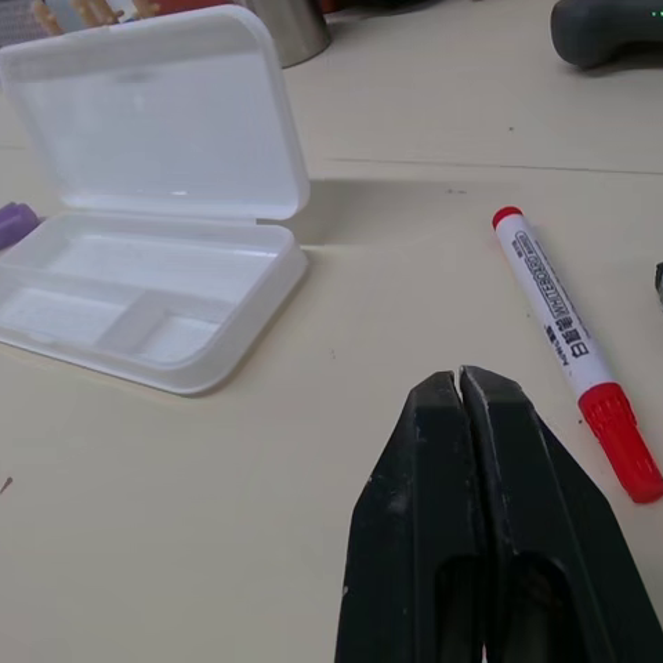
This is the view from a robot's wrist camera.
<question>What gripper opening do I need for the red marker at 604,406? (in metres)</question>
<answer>0.013</answer>
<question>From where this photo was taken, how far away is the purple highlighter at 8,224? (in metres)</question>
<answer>0.362</answer>
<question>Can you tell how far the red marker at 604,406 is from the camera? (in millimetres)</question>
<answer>156</answer>
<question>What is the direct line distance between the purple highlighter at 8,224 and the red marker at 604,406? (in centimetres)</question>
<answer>39.7</answer>
